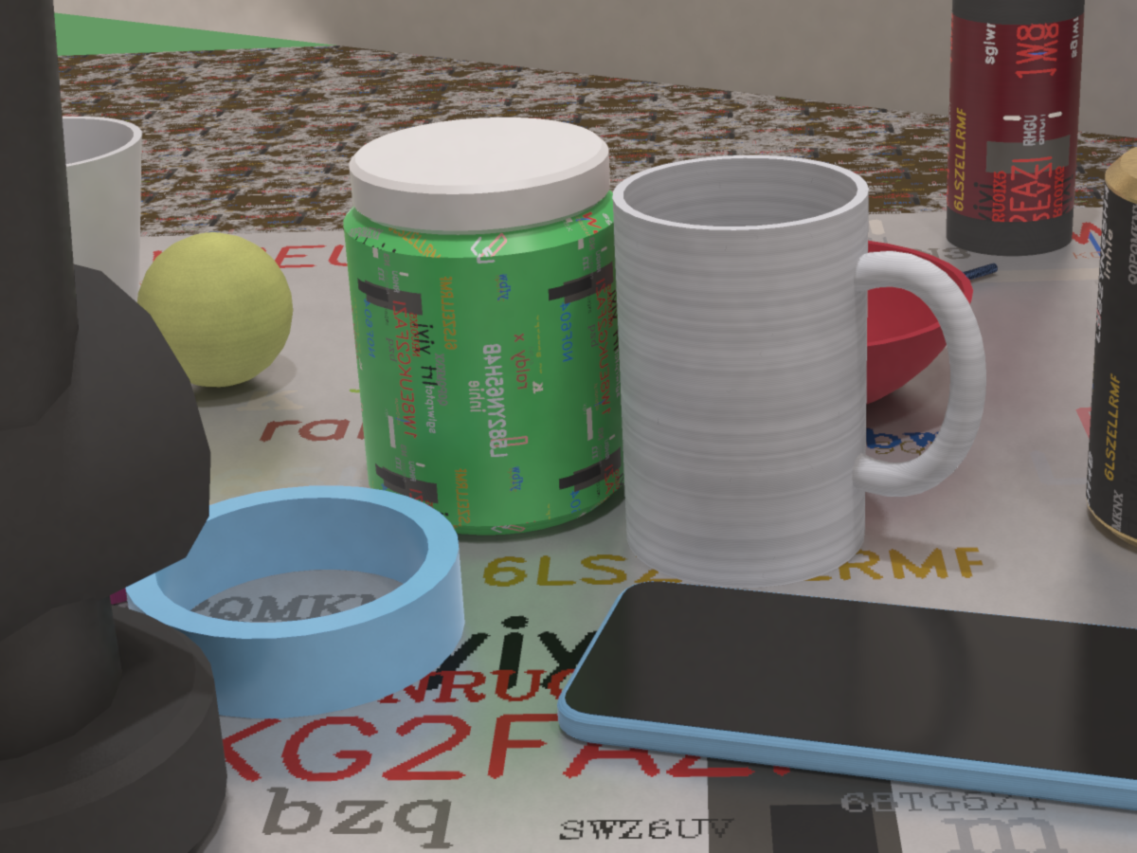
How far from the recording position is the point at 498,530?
61.6cm

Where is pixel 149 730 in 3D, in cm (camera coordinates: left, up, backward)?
(9.6, -6.9, -45.8)

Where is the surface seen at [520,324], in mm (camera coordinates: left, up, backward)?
(14, 30, -587)

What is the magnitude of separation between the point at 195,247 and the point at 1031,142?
34.1 cm

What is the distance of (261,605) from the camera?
0.58 metres

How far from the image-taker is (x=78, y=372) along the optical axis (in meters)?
0.44

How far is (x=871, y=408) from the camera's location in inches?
27.39

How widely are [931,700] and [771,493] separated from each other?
8.9 cm

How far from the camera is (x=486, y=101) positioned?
4523 millimetres

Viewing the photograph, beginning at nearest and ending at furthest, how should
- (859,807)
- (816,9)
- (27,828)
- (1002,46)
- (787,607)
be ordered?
1. (27,828)
2. (859,807)
3. (787,607)
4. (1002,46)
5. (816,9)

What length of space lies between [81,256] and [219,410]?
8.5 centimetres

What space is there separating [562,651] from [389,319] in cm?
11.6

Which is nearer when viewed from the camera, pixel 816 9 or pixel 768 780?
pixel 768 780

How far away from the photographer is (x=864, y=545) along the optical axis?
1.972 ft

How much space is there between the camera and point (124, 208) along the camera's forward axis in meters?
0.76

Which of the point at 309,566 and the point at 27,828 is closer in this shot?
the point at 27,828

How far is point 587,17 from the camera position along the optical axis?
465.9 cm
